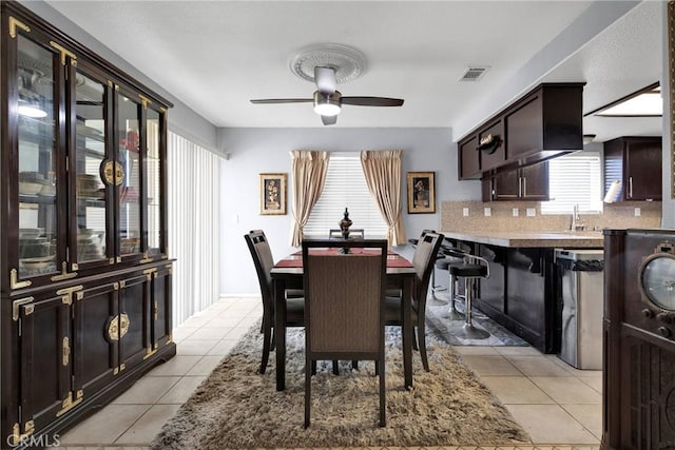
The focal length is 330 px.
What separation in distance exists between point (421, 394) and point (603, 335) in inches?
41.0

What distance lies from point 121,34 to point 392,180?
131 inches

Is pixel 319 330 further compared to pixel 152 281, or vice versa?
pixel 152 281

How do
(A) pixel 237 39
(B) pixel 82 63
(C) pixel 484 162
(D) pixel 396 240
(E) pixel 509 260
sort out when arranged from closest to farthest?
(B) pixel 82 63, (A) pixel 237 39, (E) pixel 509 260, (C) pixel 484 162, (D) pixel 396 240

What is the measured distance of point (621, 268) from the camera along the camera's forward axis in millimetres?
1376

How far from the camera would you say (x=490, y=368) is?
2465 millimetres

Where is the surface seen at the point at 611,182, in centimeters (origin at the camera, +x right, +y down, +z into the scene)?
(389, -60, 472)

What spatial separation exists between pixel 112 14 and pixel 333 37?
4.66 ft

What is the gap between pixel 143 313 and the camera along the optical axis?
7.69 feet

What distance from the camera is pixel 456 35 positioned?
2336 mm

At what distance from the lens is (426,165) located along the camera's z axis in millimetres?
4777

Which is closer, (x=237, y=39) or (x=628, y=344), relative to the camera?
(x=628, y=344)

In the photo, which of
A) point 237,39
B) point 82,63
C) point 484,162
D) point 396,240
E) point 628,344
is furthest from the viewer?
point 396,240

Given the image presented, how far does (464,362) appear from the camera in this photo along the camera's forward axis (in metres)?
2.54

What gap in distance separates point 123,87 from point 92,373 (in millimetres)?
1776

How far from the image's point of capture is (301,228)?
4672 millimetres

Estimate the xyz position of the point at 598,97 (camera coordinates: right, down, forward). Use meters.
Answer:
(2.34, -1.14, 2.98)

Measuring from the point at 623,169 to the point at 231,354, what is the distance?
18.1 ft

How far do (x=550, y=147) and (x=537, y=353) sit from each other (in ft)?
5.56

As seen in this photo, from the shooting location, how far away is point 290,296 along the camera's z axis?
269 centimetres

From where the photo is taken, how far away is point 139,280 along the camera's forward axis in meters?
2.29

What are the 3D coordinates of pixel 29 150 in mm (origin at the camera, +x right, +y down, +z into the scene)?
(-1475, -358, 1590)

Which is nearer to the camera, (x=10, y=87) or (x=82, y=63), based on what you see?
(x=10, y=87)
